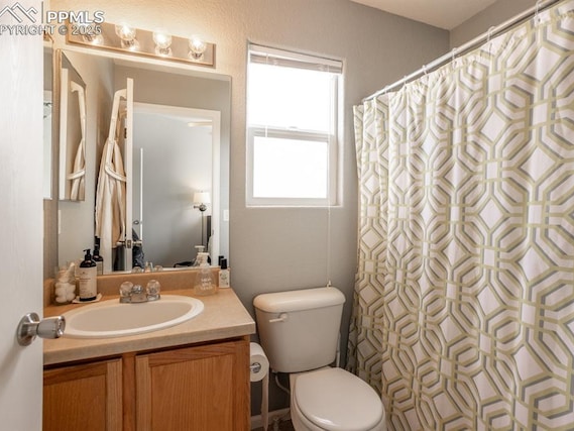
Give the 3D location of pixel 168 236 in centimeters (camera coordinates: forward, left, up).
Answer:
(157, 59, -11)

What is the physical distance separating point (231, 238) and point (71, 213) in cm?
73

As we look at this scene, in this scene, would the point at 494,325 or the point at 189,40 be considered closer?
the point at 494,325

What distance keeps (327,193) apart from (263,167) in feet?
1.42

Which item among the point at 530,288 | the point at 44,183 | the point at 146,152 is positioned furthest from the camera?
the point at 146,152

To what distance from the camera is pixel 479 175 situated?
113cm

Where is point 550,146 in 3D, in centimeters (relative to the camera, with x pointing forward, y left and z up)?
(89, -80, 21)

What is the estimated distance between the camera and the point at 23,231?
72 cm

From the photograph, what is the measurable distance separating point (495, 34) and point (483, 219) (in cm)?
76

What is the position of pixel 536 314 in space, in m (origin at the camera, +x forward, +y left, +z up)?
(0.93, -0.79, -0.31)

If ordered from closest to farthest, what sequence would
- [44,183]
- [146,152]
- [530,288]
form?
[530,288], [44,183], [146,152]

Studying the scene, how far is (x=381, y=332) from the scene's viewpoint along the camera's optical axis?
67.2 inches

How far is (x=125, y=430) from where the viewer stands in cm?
104

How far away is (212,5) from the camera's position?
5.21 ft

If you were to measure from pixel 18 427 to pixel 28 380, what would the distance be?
94 mm

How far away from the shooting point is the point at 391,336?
1.58 metres

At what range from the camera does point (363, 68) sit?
1900mm

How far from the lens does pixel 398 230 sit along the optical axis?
1549mm

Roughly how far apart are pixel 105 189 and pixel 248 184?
70 centimetres

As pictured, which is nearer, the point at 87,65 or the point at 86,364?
the point at 86,364

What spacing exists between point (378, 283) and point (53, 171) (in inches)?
66.1

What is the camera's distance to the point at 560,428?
2.85 ft

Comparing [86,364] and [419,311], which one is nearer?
[86,364]
